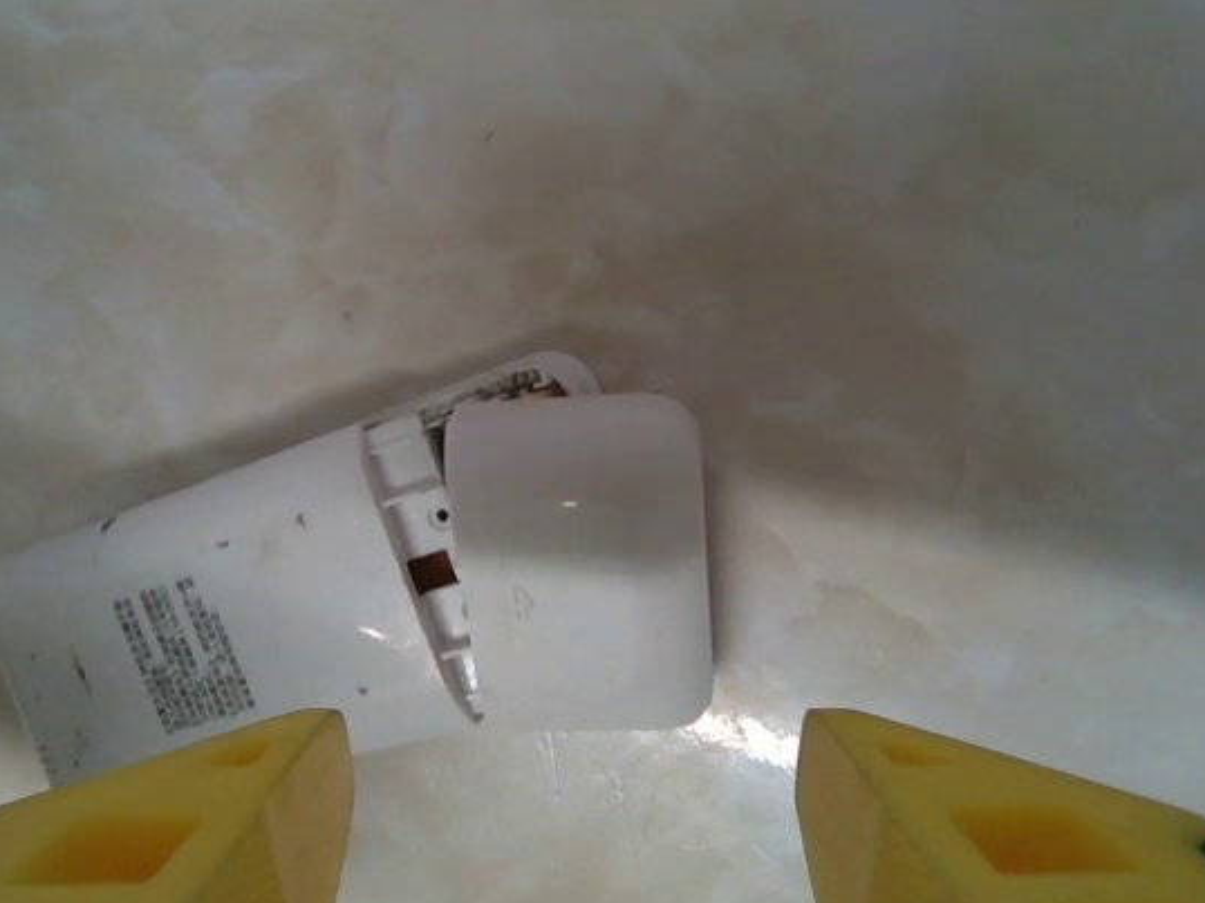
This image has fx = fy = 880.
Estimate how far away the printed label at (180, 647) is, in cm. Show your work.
Actual size ≈ 2.5 cm
Opposite edges: (155, 588), (211, 720)
Apparent size = √((211 - 155)² + (720 - 588)²) = 143 px
Distance from the camera = focal length · actual size / apparent size = 880 · 2.5 / 143 = 15.4 cm
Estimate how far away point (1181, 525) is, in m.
0.123
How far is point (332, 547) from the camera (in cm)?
14.1
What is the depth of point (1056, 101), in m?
0.120
